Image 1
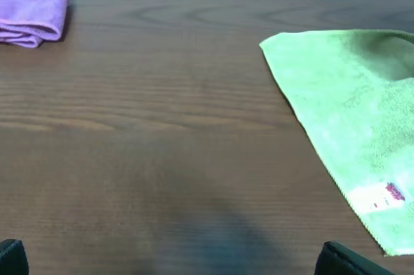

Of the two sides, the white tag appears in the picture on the right.
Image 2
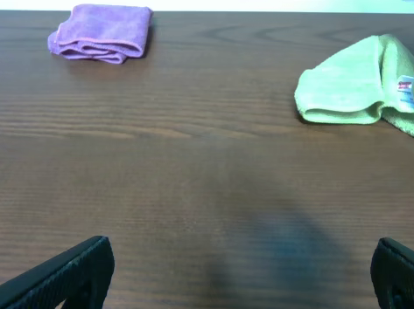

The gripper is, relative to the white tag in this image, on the left.
